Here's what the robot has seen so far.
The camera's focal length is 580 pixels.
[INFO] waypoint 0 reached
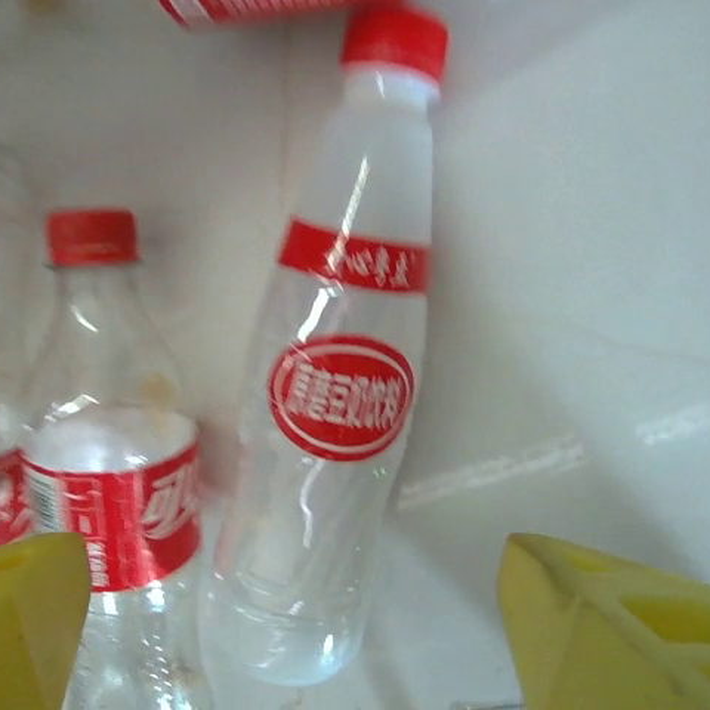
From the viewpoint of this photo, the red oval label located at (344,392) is 16.1 cm away.
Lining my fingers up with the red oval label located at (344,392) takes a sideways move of 1.4 cm to the right.
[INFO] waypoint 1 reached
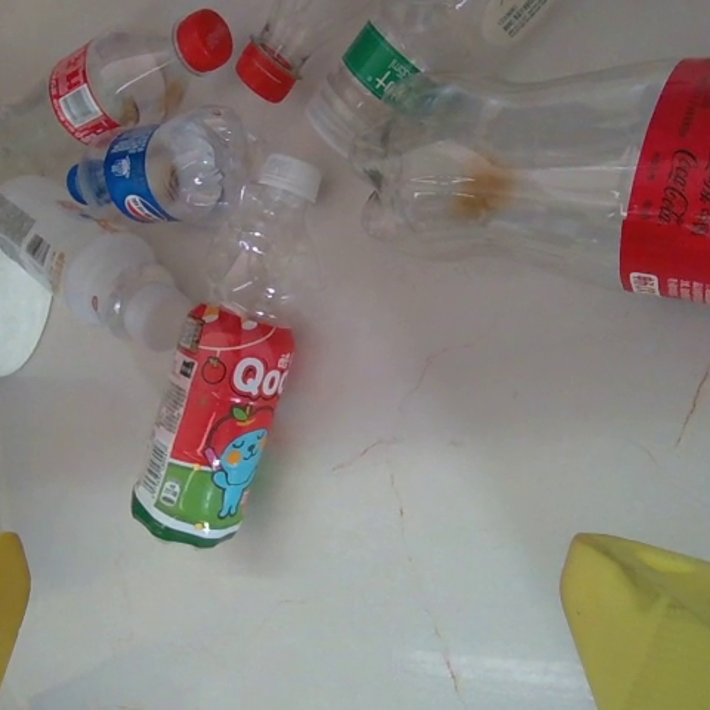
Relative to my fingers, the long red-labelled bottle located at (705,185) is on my right.
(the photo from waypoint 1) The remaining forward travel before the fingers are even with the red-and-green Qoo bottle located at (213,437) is 17.2 cm.
